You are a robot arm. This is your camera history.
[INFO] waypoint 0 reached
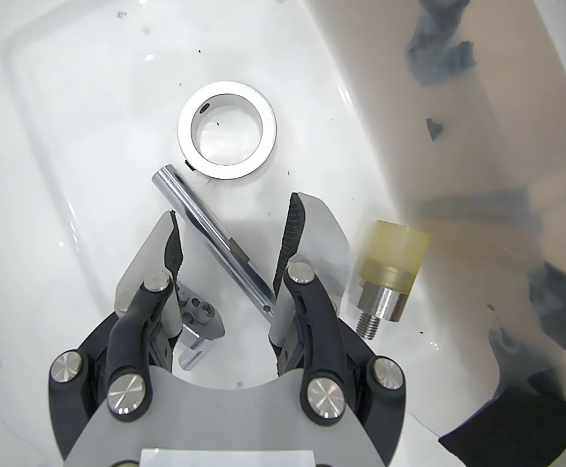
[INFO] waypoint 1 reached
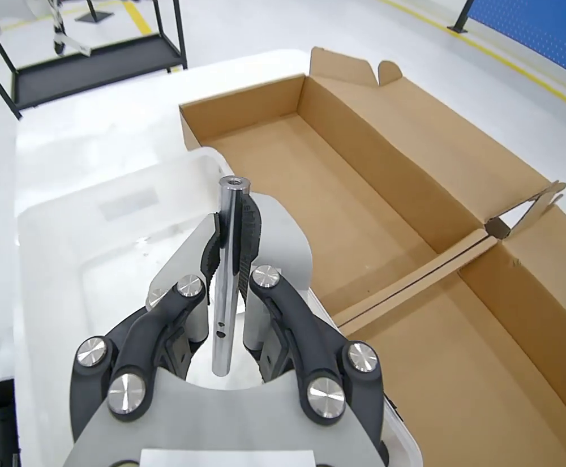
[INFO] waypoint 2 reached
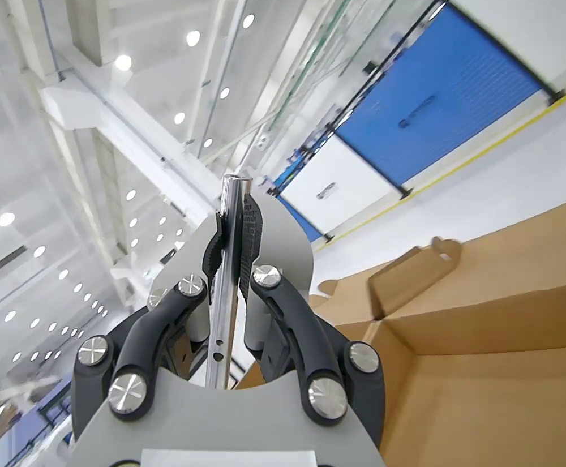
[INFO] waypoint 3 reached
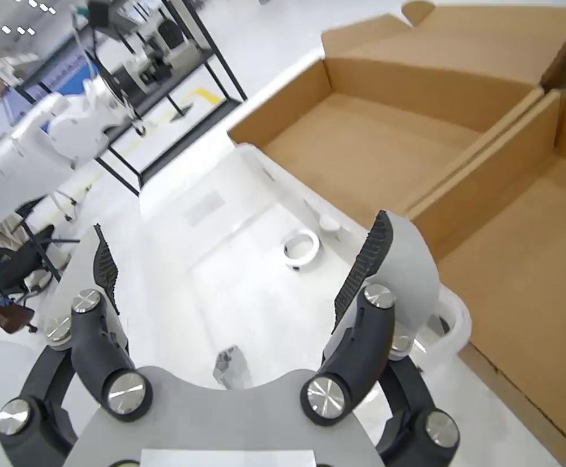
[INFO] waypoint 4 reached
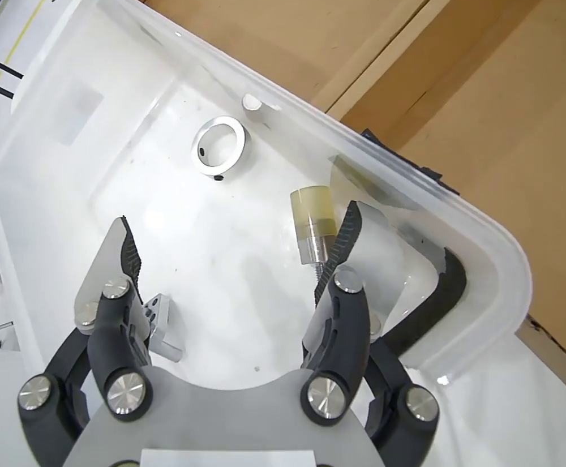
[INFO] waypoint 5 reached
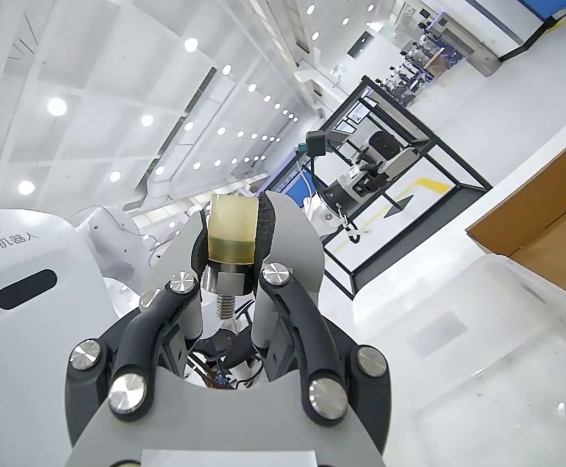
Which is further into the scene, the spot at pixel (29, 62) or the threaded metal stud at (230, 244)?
the spot at pixel (29, 62)

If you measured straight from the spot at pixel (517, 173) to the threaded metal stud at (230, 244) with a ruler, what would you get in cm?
66.3 centimetres

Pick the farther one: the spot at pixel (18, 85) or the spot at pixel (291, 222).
the spot at pixel (18, 85)

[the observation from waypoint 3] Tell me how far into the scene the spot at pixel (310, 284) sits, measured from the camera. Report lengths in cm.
30.6 centimetres

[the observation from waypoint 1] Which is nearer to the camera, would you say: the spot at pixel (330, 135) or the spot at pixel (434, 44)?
the spot at pixel (330, 135)

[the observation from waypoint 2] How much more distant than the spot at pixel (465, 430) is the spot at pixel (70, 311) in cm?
468.0 centimetres

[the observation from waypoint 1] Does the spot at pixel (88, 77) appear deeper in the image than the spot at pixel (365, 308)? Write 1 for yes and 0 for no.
1

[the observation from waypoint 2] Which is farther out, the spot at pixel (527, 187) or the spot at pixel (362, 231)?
the spot at pixel (362, 231)

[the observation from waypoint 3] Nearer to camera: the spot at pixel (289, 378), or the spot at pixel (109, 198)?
the spot at pixel (289, 378)

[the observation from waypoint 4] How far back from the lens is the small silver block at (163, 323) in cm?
20.1 centimetres

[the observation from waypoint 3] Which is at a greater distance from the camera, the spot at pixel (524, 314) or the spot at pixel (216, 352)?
the spot at pixel (216, 352)

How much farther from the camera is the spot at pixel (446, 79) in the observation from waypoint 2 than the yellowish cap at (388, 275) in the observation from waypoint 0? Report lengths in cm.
234.4 centimetres

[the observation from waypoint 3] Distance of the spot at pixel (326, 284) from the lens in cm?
29.9 centimetres

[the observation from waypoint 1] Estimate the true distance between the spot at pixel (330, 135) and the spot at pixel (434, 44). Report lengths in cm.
262.8 centimetres

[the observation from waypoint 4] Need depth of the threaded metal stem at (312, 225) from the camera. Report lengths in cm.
17.3 centimetres

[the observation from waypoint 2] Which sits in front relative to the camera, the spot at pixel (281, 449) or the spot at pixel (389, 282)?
the spot at pixel (281, 449)

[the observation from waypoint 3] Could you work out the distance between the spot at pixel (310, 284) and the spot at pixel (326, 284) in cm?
1.8 centimetres

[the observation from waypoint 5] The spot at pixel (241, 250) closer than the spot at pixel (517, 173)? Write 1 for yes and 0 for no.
1

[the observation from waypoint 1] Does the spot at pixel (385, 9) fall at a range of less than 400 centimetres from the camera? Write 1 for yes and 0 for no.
1

